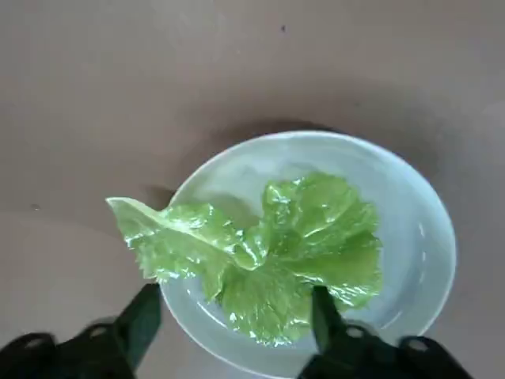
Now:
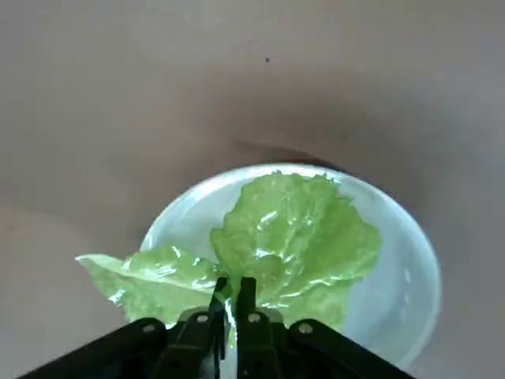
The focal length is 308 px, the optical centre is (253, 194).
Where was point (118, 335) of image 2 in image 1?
on the gripper
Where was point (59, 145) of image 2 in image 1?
[79, 124]
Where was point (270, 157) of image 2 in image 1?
[288, 129]
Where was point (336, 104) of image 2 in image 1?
[354, 72]
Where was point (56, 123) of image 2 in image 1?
[76, 100]
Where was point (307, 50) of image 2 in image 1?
[325, 18]
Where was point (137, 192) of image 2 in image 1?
[155, 170]
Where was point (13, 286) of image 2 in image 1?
[29, 272]
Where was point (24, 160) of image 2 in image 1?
[43, 140]
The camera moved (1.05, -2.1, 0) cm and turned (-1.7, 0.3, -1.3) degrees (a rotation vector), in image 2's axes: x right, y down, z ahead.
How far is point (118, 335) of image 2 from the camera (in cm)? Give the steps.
Same point in image 1: it moves with the camera, so can't triangulate
Depth ≈ 9.9 cm
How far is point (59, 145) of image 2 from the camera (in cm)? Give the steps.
Same point in image 1: (79, 124)
Lens distortion: small
Without the rotation = (79, 124) rotated by (1.7, -0.3, 1.3) degrees = (77, 110)
Shift in y = 110 − 145 = -35 px
Pixels from centre = 110 − 194 = -84 px
Depth = (focal length × move down − pixels from centre × move ahead) / shift = (308 × (-2.1) − (-84) × 0) / (-35) = (-646.8 − 0) / (-35) = -646.8 / (-35) = 18.5 cm
